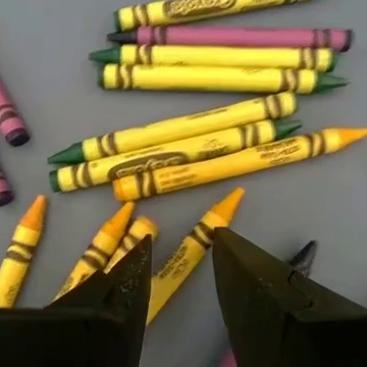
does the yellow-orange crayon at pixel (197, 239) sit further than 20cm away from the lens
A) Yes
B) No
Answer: B) No
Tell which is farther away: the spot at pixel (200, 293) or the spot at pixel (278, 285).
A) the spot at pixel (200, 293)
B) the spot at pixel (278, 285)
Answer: A) the spot at pixel (200, 293)
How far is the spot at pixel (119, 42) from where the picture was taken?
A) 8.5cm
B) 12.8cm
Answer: B) 12.8cm
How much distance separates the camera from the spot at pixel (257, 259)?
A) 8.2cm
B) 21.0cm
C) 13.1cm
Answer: A) 8.2cm
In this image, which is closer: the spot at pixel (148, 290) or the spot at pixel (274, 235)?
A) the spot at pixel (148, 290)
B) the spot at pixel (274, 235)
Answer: A) the spot at pixel (148, 290)
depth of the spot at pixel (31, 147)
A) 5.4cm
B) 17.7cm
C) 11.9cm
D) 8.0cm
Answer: C) 11.9cm
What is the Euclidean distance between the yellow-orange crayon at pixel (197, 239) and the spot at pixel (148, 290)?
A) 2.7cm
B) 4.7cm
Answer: A) 2.7cm
